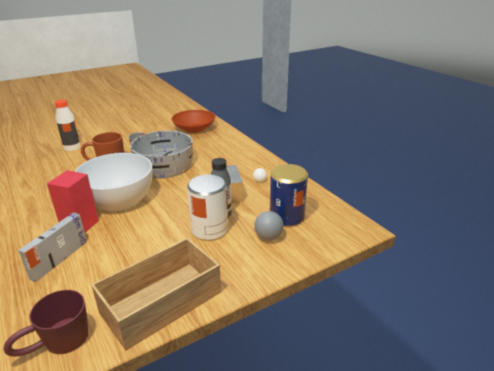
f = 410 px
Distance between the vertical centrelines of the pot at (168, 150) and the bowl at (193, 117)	244 mm
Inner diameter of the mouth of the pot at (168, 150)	149 mm
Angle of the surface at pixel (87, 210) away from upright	0 deg
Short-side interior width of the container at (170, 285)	86 mm
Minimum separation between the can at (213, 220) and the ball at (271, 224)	55 mm
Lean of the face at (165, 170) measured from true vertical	6 deg
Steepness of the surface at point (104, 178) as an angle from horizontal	58 deg
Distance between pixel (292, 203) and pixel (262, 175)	188 mm
